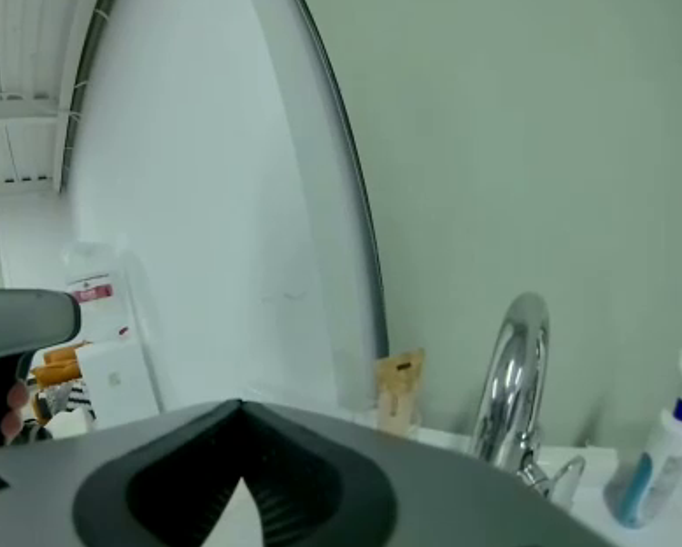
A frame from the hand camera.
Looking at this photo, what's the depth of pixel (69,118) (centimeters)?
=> Roughly 134.3 cm.
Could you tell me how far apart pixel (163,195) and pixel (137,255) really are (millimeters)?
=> Roughly 396 mm.
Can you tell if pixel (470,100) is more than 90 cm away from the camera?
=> Nope.
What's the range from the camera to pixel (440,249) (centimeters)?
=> Roughly 46.6 cm.
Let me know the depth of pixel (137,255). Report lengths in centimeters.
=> Roughly 85.8 cm.
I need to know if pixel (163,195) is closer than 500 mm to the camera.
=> Nope.
